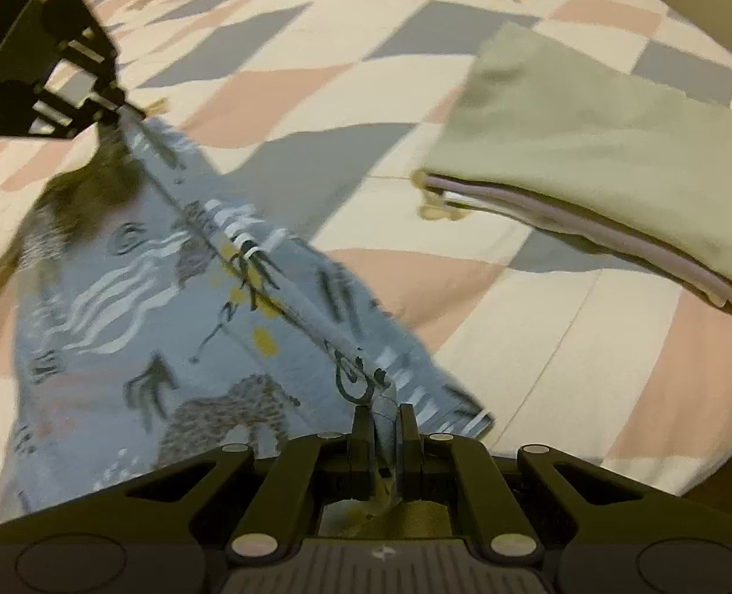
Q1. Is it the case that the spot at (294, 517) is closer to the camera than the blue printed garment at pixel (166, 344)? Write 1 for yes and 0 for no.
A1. 1

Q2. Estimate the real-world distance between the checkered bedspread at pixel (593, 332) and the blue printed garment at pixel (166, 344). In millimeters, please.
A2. 258mm

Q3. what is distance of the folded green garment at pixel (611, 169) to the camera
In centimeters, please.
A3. 24.0cm

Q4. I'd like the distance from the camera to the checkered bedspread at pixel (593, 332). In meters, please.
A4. 0.228m

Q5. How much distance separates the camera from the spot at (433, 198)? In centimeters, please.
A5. 28.2cm

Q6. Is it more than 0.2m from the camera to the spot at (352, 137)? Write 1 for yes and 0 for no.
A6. 1

